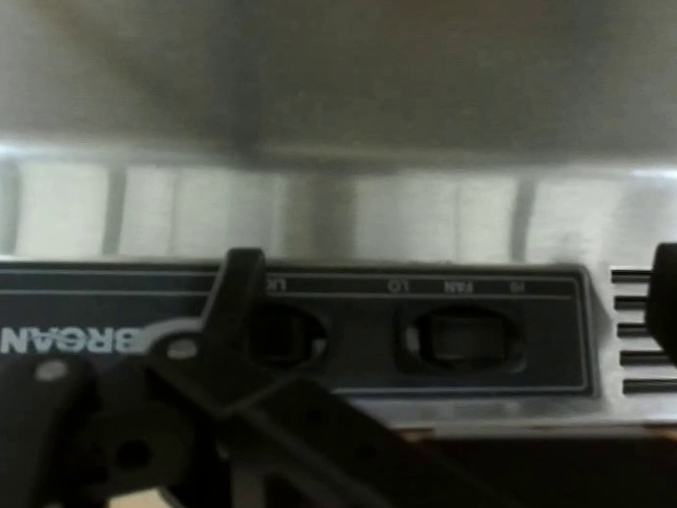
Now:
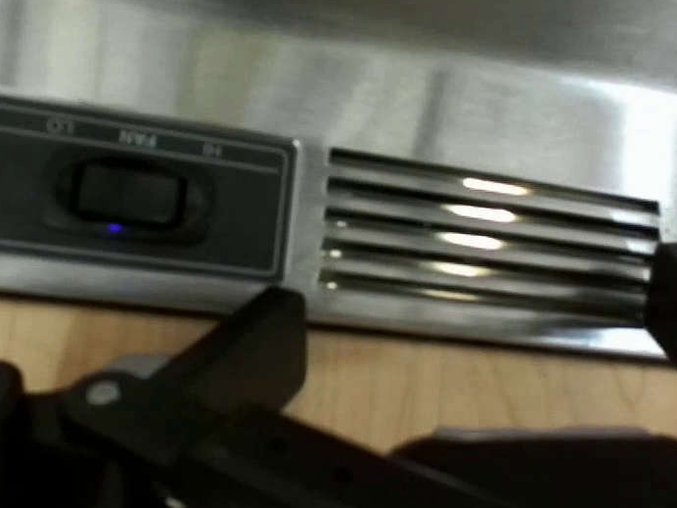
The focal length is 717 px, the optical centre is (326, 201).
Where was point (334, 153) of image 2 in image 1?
[614, 273]
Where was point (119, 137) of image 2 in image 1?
[444, 288]
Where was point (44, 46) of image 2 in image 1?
[375, 221]
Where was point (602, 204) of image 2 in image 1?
out of view
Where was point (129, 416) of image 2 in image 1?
on the gripper
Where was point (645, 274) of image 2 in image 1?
out of view
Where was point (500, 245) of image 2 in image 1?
out of view
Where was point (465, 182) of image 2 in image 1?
out of view
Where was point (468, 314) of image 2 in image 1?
out of view
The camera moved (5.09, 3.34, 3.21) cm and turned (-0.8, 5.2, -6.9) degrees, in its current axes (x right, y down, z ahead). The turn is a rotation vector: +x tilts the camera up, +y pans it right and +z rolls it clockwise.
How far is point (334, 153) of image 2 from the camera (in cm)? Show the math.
In image 1: (614, 273)
Lens distortion: small
Corrected for the turn = (614, 273) rotated by (0.8, -5.2, 6.9) degrees = (531, 290)
Parallax in x = 531 - 334 = 197 px
Pixels from centre = 531 - 326 = 205 px
Depth = (focal length · move right - pixels from centre · move ahead) / parallax = (717 · 5.09 - 205 · 3.21) / 197 = (3649.53 - 658.05) / 197 = 2991.48 / 197 = 15.2 cm
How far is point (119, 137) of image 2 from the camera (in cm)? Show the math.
In image 1: (444, 288)
Lens distortion: small
Corrected for the turn = (444, 288) rotated by (0.8, -5.2, 6.9) degrees = (367, 287)
Parallax in x = 367 - 119 = 248 px
Pixels from centre = 367 - 326 = 41 px
Depth = (focal length · move right - pixels from centre · move ahead) / parallax = (717 · 5.09 - 41 · 3.21) / 248 = (3649.53 - 131.61) / 248 = 3517.92 / 248 = 14.2 cm
